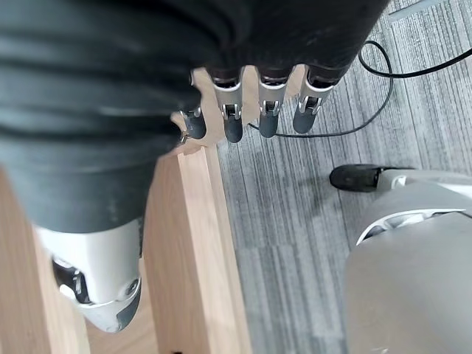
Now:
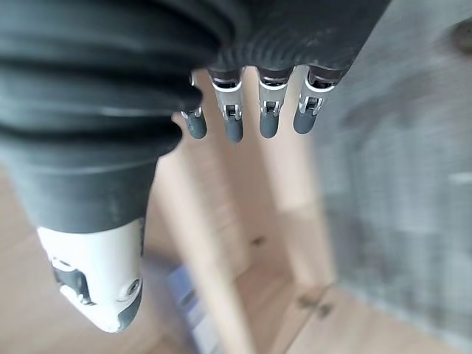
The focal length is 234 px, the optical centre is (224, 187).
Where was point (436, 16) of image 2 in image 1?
[338, 151]
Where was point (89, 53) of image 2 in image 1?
on the gripper
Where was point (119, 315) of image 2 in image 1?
on the gripper
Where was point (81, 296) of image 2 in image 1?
on the gripper
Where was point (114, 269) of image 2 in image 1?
on the gripper
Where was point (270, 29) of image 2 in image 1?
on the gripper
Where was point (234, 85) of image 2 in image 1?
on the gripper
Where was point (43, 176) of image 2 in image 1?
on the gripper
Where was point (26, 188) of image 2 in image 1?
on the gripper
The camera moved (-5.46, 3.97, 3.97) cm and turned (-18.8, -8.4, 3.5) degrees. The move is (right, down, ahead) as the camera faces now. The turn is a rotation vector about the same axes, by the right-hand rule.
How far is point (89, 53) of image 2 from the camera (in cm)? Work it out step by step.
In image 1: it moves with the camera, so can't triangulate
Estimated depth ≈ 4.2 cm
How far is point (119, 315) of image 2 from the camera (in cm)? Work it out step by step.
In image 1: it moves with the camera, so can't triangulate
Estimated depth ≈ 7.9 cm
